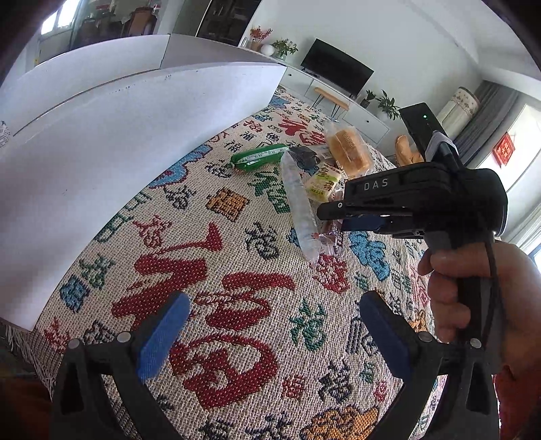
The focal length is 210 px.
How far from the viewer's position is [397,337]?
0.067 meters

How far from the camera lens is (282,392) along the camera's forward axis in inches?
4.65

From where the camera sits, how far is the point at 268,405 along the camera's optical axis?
0.108 meters

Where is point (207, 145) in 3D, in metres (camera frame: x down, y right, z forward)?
(-0.109, -0.083, 0.235)

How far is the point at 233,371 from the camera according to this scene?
0.380 feet

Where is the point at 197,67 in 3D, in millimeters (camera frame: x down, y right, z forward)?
(-134, -62, 121)

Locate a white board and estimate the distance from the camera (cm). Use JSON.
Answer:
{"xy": [135, 135], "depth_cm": 11.0}

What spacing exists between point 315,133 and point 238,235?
1.114ft

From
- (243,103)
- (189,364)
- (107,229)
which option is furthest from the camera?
(243,103)

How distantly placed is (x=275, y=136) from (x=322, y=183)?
0.420ft

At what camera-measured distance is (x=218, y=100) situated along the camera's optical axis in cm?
19.1

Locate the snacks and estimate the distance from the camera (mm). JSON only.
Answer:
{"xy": [321, 183], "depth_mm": 260}

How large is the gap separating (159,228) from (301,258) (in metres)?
0.130

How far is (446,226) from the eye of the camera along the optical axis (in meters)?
0.110

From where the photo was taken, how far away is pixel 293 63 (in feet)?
7.211

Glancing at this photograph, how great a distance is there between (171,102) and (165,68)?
30 mm

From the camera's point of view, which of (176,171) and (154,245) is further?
(176,171)

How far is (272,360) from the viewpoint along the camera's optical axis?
0.131 m

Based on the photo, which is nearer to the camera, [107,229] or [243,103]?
[107,229]
